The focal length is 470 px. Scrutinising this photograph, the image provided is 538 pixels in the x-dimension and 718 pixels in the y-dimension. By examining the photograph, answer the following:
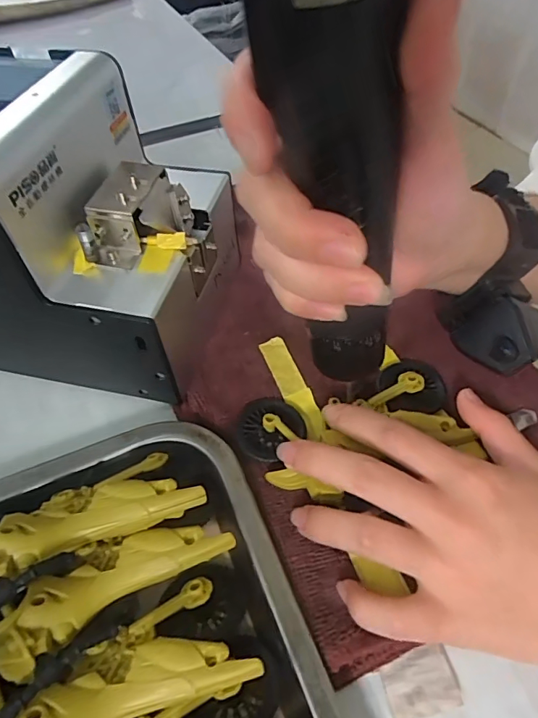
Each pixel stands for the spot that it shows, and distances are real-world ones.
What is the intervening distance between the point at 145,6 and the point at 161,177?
0.760 meters

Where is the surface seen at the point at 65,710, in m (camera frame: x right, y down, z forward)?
(-0.070, 0.120, 0.171)

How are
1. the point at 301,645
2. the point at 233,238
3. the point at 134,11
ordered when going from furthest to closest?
1. the point at 134,11
2. the point at 233,238
3. the point at 301,645

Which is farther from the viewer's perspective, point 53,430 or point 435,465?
point 53,430

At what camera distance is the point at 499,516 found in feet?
0.633

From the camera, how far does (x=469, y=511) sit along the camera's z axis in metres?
0.195

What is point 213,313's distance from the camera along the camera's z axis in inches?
12.41

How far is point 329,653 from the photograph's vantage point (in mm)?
198

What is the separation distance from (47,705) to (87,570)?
44 mm

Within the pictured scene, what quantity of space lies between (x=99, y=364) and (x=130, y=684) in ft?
0.480

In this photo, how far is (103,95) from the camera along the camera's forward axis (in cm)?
24.1

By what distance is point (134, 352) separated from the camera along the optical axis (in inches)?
9.49

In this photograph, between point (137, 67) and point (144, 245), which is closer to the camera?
point (144, 245)

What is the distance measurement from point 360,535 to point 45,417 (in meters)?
0.196

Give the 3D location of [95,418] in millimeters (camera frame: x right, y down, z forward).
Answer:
(-103, 34, 283)

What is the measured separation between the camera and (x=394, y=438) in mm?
221

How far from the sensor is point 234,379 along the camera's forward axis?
0.280 m

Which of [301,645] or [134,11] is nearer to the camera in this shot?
[301,645]

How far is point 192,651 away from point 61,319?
0.513 ft

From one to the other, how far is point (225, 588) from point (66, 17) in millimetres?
870

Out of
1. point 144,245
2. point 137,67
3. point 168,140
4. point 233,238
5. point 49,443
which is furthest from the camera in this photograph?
point 137,67

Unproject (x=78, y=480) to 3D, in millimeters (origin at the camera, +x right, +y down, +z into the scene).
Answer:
(-96, 61, 243)

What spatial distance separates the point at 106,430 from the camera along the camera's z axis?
280 mm
